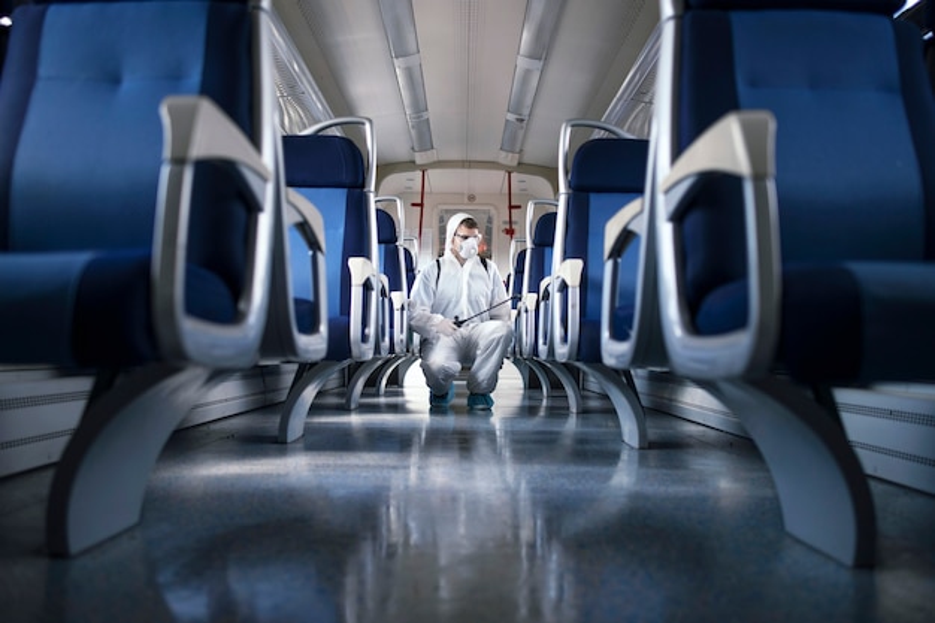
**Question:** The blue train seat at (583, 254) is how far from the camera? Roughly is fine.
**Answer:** 132 in

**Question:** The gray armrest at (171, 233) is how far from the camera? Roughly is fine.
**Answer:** 67 in

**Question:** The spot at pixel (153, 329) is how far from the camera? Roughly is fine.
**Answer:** 68 in

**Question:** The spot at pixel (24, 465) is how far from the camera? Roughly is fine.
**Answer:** 100 in

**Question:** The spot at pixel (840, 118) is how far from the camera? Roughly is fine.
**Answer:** 86 in

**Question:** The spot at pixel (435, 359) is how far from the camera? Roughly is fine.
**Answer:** 191 in

